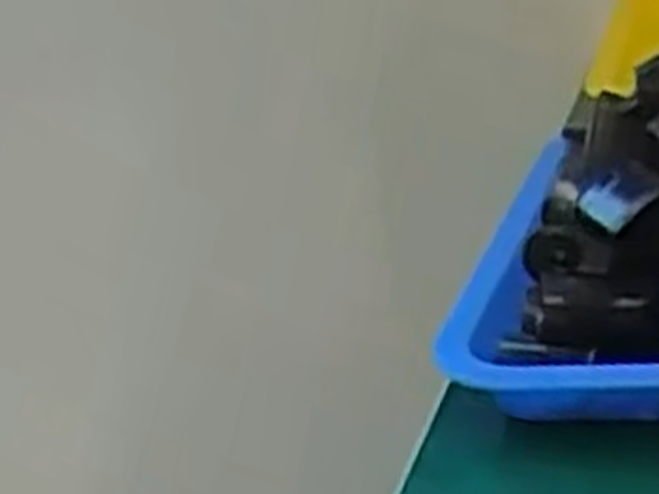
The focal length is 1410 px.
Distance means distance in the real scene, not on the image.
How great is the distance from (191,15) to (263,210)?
0.207m

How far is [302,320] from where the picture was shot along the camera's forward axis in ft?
4.135

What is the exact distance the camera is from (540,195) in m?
0.623

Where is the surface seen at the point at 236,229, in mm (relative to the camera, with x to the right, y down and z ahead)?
(-80, -15, 1277)

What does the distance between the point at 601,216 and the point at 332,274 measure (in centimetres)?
66.4

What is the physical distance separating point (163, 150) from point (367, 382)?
0.259m

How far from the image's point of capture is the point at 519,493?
481 mm

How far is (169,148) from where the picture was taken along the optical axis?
1.198 meters

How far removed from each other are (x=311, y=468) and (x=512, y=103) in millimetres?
389

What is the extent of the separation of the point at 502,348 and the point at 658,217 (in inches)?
3.38

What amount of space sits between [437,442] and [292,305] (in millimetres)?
767

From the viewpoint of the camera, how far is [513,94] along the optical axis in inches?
51.53

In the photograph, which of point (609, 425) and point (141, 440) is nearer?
point (609, 425)

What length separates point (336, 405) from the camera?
1282 mm

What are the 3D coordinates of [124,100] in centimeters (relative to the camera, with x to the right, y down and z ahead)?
(-16.5, -11.9, 121.5)

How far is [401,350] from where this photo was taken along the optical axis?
3.941 ft

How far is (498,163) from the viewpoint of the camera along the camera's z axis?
50.92 inches

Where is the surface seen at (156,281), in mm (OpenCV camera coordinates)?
(-160, 34, 1369)

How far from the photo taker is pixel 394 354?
3.974ft
